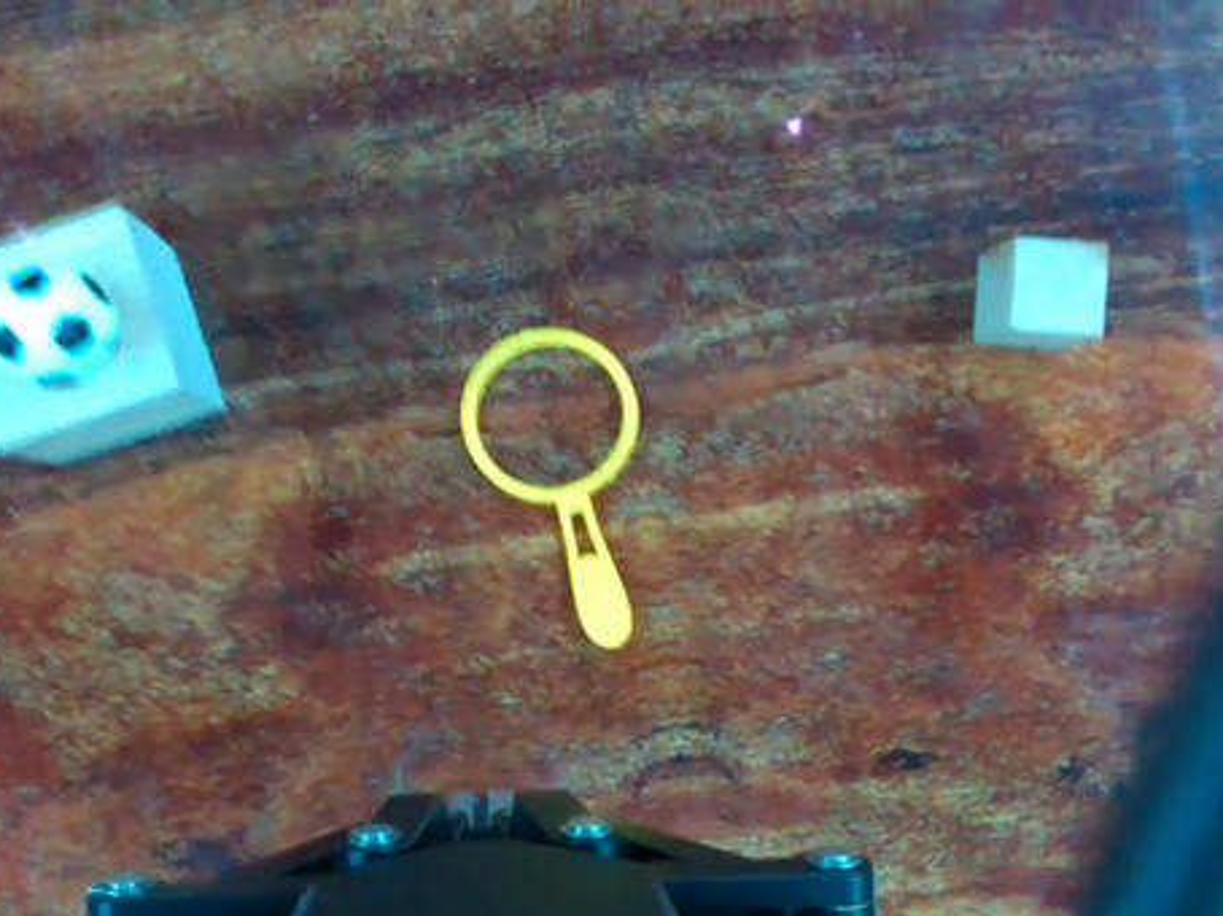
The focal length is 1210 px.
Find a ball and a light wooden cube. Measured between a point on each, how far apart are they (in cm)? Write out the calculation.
Ball: pixel (52, 311), depth ~ 32.9 cm
Light wooden cube: pixel (152, 391), depth ~ 36.1 cm
Difference across the image ~ 2.6 cm
Depth difference = 36.1 - 32.9 = 3.2 cm
Straight-line distance = sqrt(difference across the image**2 + depth difference**2) = sqrt(2.6**2 + 3.2**2) = 4.1 cm
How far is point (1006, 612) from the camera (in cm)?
41.5
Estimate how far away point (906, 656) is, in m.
0.415
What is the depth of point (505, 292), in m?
0.421
